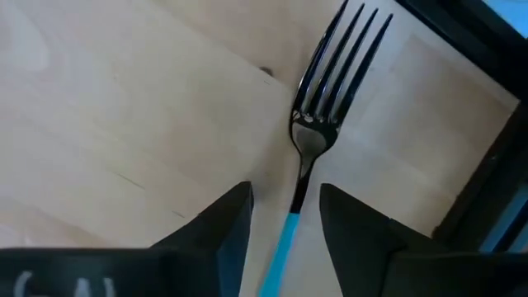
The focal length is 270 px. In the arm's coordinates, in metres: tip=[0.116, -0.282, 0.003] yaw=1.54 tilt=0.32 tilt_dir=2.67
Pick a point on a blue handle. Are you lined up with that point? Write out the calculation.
Blue handle: at (281, 250)
Where the gripper would land: (285, 191)
Offset right in the image ≈ -0.001 m
Offset up in the image ≈ -0.028 m
Image right, in the arm's axes = (cos(yaw), sin(yaw)) = (cos(1.54), sin(1.54)) = (0.031, 1.000)
Image up, in the arm's axes = (-sin(yaw), cos(yaw)) = (-1.000, 0.031)
Move = offset right × image right + offset up × image up = -0.001 × (0.031, 1.000) + (-0.028) × (-1.000, 0.031) = (0.028, -0.002) m
Target = tip + move = (0.116, -0.282) + (0.028, -0.002) = (0.144, -0.284) m
Distance to move = √(0.028² + (-0.002)²) = 0.028 m
Lined up (within 0.02 m)? 0.028 ≥ 0.02, so no
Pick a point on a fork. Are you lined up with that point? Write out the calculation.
Fork: at (318, 108)
Where the gripper would land: (285, 191)
Offset right in the image ≈ 0.014 m
Offset up in the image ≈ 0.036 m
Image right, in the arm's axes = (cos(yaw), sin(yaw)) = (cos(1.54), sin(1.54)) = (0.031, 1.000)
Image up, in the arm's axes = (-sin(yaw), cos(yaw)) = (-1.000, 0.031)
Move = offset right × image right + offset up × image up = 0.014 × (0.031, 1.000) + 0.036 × (-1.000, 0.031) = (-0.036, 0.015) m
Target = tip + move = (0.116, -0.282) + (-0.036, 0.015) = (0.080, -0.267) m
Distance to move = √((-0.036)² + 0.015²) = 0.039 m
Lined up (within 0.02 m)? 0.039 ≥ 0.02, so no
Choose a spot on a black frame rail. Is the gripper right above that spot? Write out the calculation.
Black frame rail: at (487, 166)
Where the gripper would land: (285, 191)
Offset right in the image ≈ 0.096 m
Offset up in the image ≈ 0.011 m
Image right, in the arm's axes = (cos(yaw), sin(yaw)) = (cos(1.54), sin(1.54)) = (0.031, 1.000)
Image up, in the arm's axes = (-sin(yaw), cos(yaw)) = (-1.000, 0.031)
Move = offset right × image right + offset up × image up = 0.096 × (0.031, 1.000) + 0.011 × (-1.000, 0.031) = (-0.008, 0.096) m
Target = tip + move = (0.116, -0.282) + (-0.008, 0.096) = (0.108, -0.186) m
Distance to move = √((-0.008)² + 0.096²) = 0.096 m
Lined up (within 0.02 m)? 0.096 ≥ 0.02, so no
